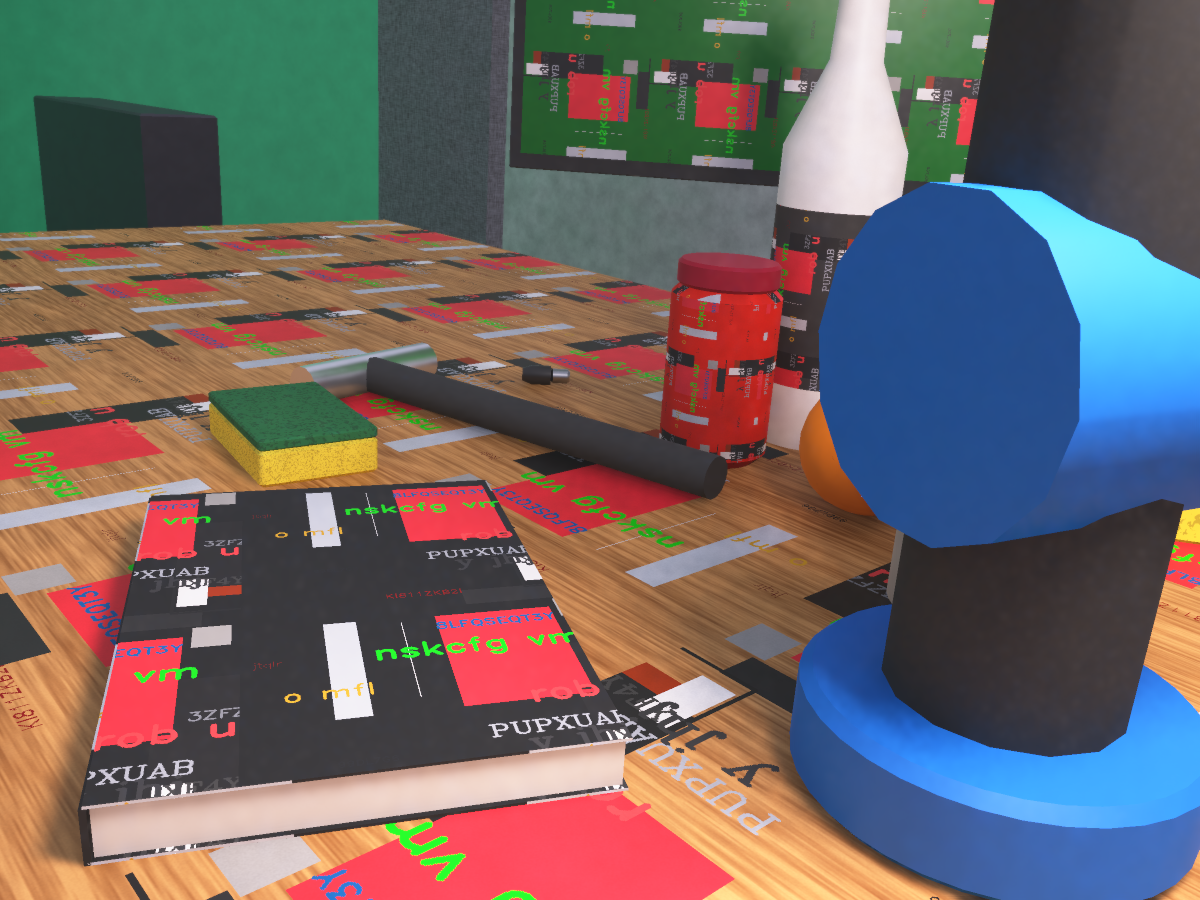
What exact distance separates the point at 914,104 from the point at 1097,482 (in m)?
0.62

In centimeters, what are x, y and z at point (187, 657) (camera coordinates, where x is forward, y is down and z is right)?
(36.7, 7.1, -14.1)

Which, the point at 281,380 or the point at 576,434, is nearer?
the point at 576,434

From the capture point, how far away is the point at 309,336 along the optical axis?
898 mm

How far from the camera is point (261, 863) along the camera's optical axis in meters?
0.30

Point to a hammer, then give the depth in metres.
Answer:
[517, 417], 0.656 metres

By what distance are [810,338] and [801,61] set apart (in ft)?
0.89

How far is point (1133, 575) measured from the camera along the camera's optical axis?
30.0 centimetres

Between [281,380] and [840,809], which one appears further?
[281,380]

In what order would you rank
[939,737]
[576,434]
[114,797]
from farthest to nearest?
[576,434], [939,737], [114,797]

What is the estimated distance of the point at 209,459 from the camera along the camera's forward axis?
60.6cm

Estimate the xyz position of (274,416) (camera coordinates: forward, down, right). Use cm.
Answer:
(60.2, -1.9, -18.2)

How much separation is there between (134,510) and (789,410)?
1.270ft

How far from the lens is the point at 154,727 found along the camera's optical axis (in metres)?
0.33

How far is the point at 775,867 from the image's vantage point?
0.31 m

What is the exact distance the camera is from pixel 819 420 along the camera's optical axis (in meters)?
0.57

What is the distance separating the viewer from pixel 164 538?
457mm

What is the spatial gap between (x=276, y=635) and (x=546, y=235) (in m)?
3.73

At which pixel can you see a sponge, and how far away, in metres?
(292, 433), 0.576 metres
